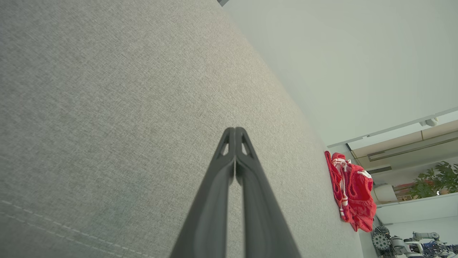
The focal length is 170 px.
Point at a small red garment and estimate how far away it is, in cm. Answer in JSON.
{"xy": [350, 178], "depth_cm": 45.1}
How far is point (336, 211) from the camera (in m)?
0.40
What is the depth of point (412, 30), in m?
0.56
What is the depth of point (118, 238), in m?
0.13
